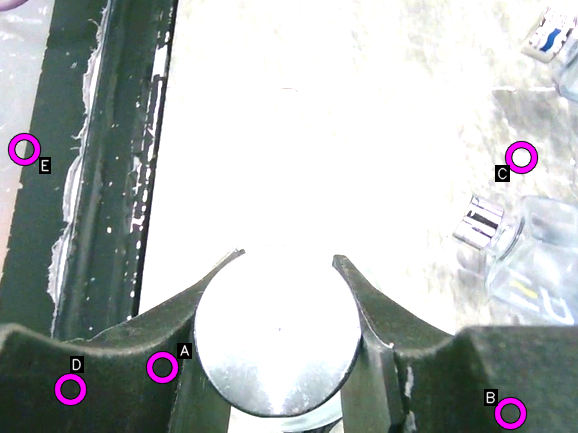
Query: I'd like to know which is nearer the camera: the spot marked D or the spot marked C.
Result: the spot marked D
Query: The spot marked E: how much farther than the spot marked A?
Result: 294 millimetres
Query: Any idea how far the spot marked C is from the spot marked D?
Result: 368 millimetres
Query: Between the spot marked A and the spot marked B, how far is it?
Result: 54 millimetres
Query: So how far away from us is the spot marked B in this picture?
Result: 29 millimetres
